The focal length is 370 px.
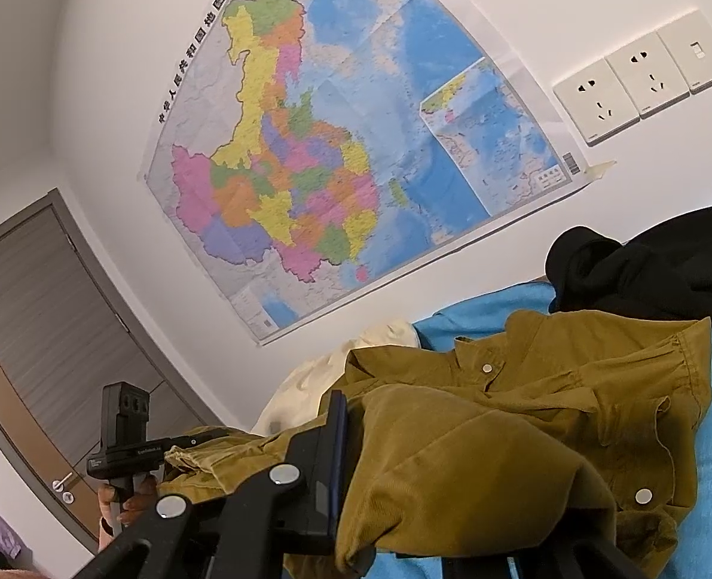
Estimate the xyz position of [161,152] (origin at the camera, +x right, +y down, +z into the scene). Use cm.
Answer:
(-48.5, -35.2, 77.1)

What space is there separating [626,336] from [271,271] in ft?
2.275

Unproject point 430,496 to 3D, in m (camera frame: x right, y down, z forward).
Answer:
(0.014, 0.038, 0.058)

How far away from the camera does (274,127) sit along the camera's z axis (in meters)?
0.563

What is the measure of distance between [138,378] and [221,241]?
3.235 feet

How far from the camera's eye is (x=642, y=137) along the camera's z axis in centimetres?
28.4

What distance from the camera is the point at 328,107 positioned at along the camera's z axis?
0.493m

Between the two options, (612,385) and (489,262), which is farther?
(489,262)

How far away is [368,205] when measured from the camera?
22.02 inches

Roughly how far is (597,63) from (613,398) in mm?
339

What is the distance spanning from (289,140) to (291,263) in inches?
10.36

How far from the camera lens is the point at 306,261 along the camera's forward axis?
0.711m

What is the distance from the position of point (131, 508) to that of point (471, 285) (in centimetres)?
56.2

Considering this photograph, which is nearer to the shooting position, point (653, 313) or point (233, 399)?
point (653, 313)

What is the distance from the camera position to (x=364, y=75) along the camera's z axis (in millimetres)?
434

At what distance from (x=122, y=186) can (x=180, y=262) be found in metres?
0.346

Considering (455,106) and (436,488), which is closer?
(436,488)

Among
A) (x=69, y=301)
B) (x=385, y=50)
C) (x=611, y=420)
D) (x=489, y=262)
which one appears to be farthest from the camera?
(x=69, y=301)

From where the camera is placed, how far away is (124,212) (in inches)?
42.40

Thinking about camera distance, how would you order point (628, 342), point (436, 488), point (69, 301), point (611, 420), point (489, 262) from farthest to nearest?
point (69, 301), point (489, 262), point (628, 342), point (611, 420), point (436, 488)

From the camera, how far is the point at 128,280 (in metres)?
1.415

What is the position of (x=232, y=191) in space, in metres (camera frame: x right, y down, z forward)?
(-0.258, -0.207, 0.713)

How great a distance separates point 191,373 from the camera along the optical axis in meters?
1.527
